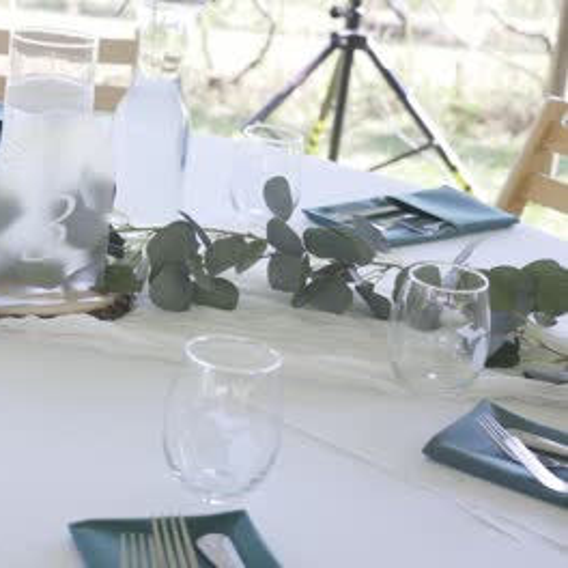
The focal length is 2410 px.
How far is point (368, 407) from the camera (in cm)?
213.4
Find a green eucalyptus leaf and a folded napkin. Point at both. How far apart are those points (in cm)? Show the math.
Green eucalyptus leaf: at (338, 246), depth ~ 229.3 cm
Folded napkin: at (418, 216), depth ~ 263.0 cm
Offset in the image plane ~ 13.1 cm
Depth offset = 263.0 - 229.3 = 33.7 cm
Distance = sqrt(offset in the image plane**2 + depth offset**2) = sqrt(13.1**2 + 33.7**2) = 36.2 cm
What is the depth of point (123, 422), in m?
2.064
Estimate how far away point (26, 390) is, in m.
2.112
